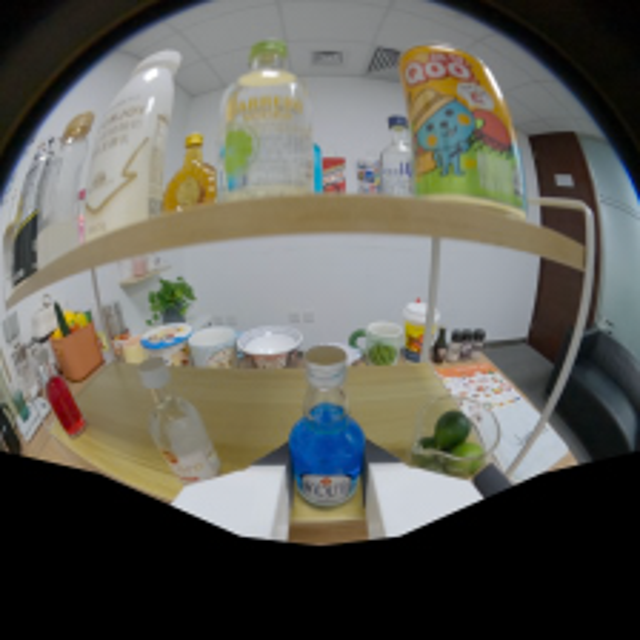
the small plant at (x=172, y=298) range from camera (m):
1.21
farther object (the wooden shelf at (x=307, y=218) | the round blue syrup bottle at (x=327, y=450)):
round blue syrup bottle
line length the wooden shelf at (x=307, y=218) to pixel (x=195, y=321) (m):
1.51
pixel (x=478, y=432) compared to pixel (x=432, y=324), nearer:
pixel (x=478, y=432)
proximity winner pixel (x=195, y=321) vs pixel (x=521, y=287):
pixel (x=195, y=321)
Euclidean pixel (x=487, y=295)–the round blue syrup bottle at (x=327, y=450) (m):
2.54
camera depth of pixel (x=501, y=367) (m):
1.88
